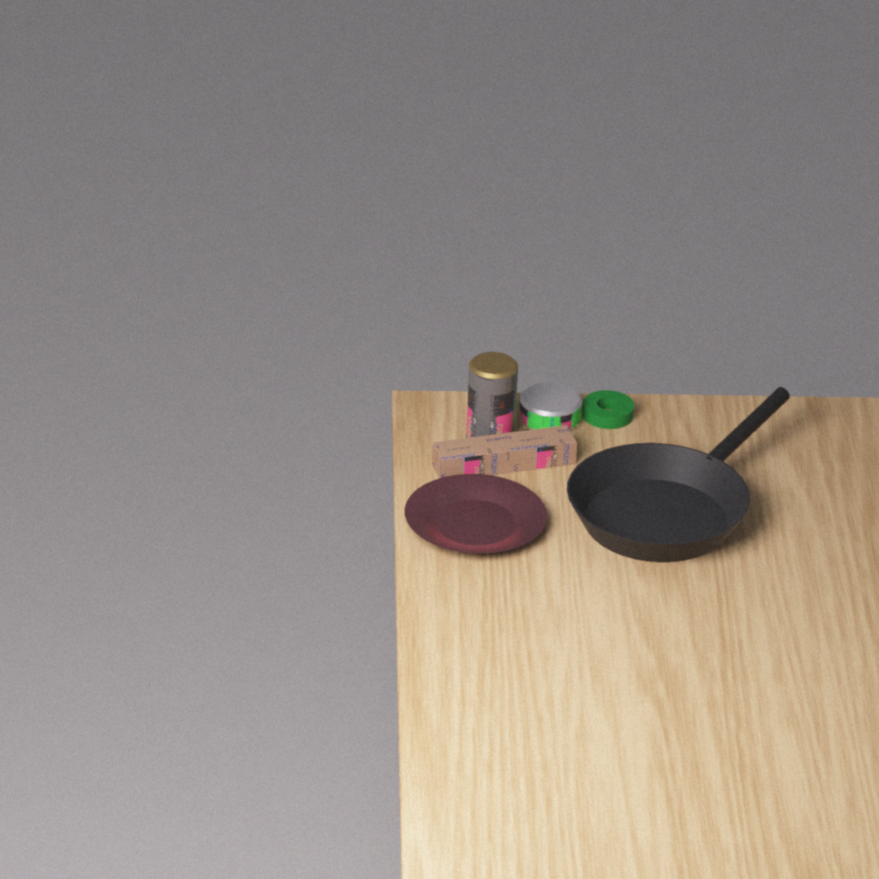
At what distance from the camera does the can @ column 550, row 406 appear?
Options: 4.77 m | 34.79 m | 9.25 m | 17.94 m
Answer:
4.77 m
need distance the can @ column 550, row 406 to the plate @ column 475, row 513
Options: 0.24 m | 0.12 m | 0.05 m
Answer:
0.24 m
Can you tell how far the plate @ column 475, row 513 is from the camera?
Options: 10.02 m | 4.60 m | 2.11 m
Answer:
4.60 m
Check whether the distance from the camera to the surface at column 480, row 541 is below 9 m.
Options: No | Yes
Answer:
Yes
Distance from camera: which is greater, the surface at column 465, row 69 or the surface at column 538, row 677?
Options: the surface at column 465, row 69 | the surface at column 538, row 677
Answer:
the surface at column 465, row 69
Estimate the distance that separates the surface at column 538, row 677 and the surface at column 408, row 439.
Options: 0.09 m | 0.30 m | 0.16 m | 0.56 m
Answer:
0.56 m
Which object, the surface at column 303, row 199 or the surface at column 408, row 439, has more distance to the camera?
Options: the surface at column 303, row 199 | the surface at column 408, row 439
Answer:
the surface at column 303, row 199
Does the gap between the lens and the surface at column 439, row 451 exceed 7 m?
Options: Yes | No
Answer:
No
